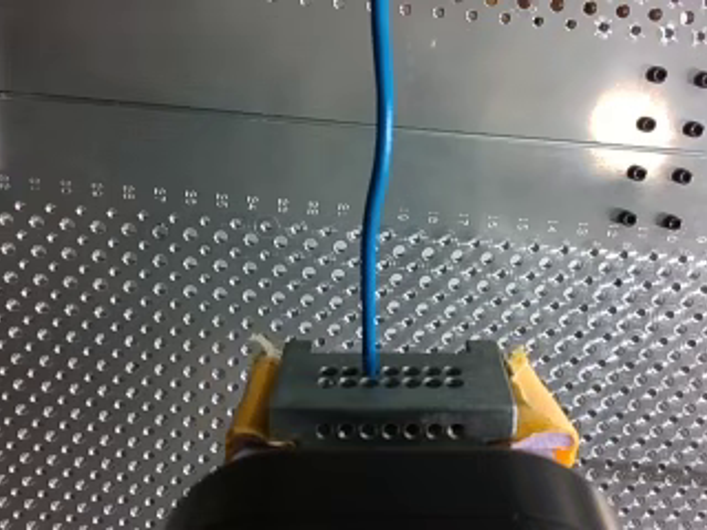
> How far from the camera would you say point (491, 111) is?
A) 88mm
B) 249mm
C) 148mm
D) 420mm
D
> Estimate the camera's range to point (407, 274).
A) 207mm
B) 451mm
B
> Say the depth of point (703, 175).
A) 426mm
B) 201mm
A
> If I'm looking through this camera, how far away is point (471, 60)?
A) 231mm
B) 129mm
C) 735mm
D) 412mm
D
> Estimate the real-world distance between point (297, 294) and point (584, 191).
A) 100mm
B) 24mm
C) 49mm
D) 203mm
D
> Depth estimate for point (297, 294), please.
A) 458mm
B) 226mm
A
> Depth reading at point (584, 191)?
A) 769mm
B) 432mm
B
